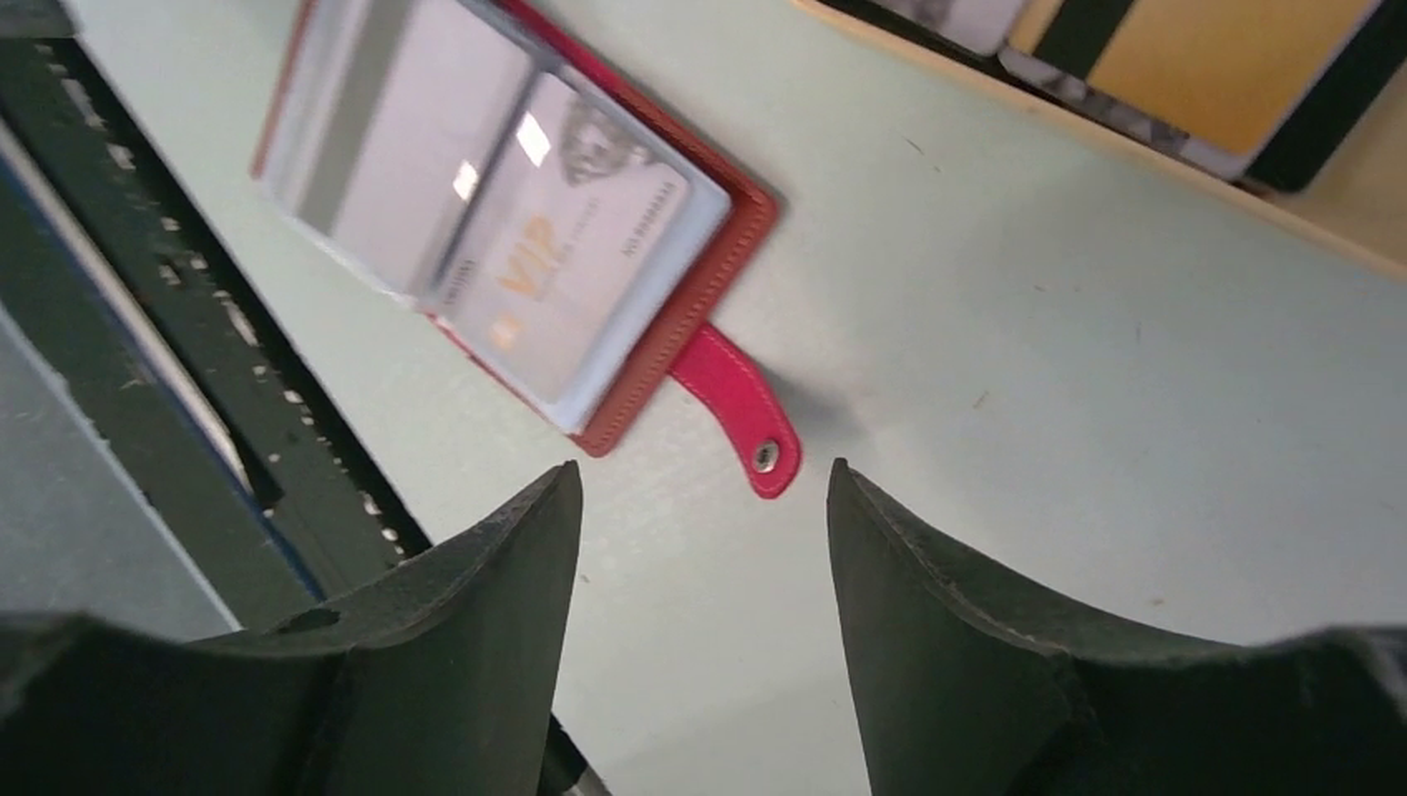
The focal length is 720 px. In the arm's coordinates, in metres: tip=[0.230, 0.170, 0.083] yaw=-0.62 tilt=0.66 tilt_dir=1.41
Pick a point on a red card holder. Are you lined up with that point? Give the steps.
Red card holder: at (686, 352)
Where the gripper would land if lowered straight down: (776, 393)
Error right in the picture ≈ -0.030 m
Error up in the picture ≈ 0.008 m
Picture right, in the arm's axes = (cos(yaw), sin(yaw)) = (cos(-0.62), sin(-0.62)) = (0.814, -0.581)
Picture up, in the arm's axes = (-sin(yaw), cos(yaw)) = (0.581, 0.814)
Move = error right * picture right + error up * picture up = -0.030 * (0.814, -0.581) + 0.008 * (0.581, 0.814) = (-0.020, 0.024) m
New position = tip + move = (0.230, 0.170) + (-0.020, 0.024) = (0.210, 0.194) m
Distance to move = sqrt((-0.020)^2 + 0.024^2) = 0.031 m
Lined up (within 0.02 m)? 0.031 >= 0.02, so no
